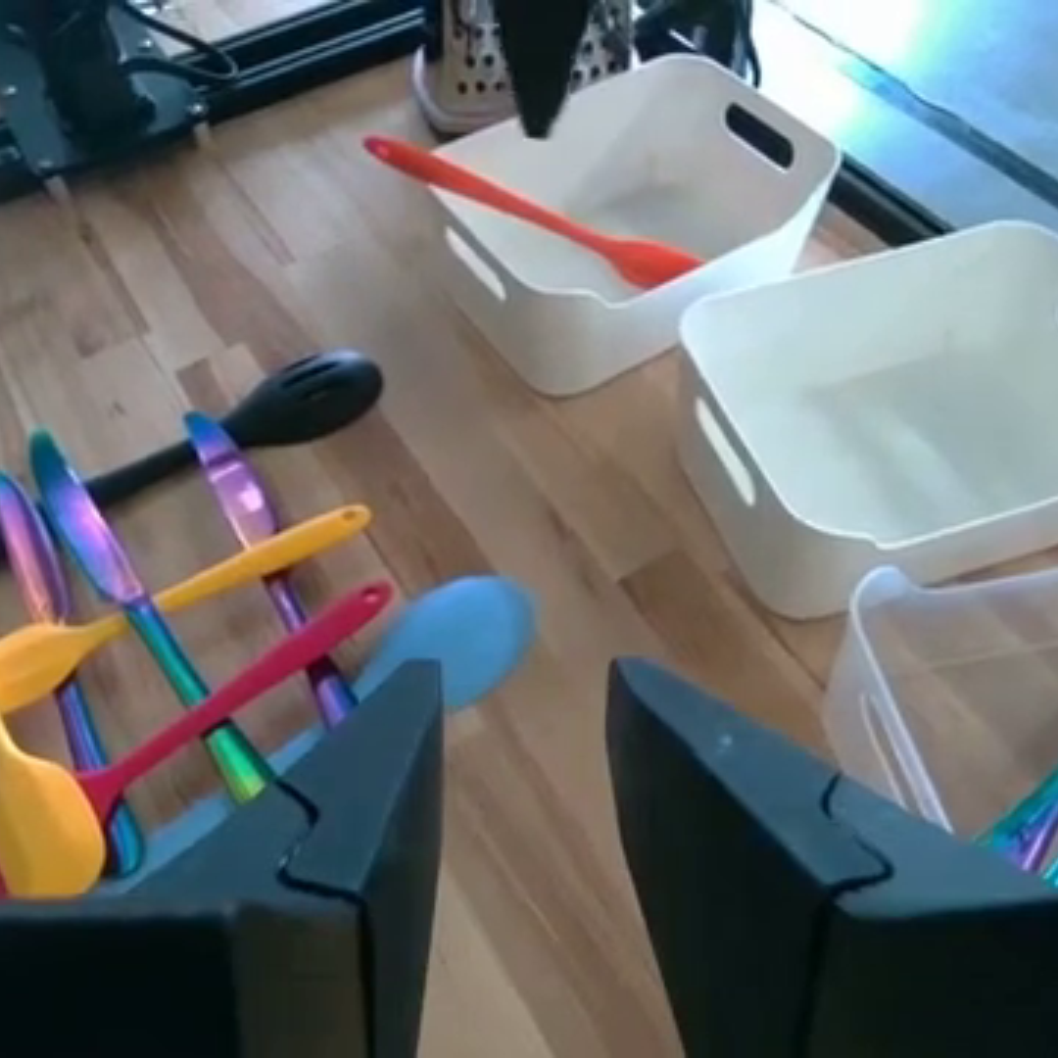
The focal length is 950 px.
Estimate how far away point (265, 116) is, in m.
0.695
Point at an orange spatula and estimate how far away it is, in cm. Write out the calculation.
Pixel: (524, 204)
Opposite edges: (374, 157), (678, 276)
Span in pixels = √((678 - 374)² + (276 - 157)²) = 326 px
Physical span ≈ 17.3 cm
Depth = focal length × physical span / span in pixels = 950 × 17.3 / 326 = 50.4 cm
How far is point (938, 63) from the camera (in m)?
2.232
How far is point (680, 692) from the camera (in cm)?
9.4
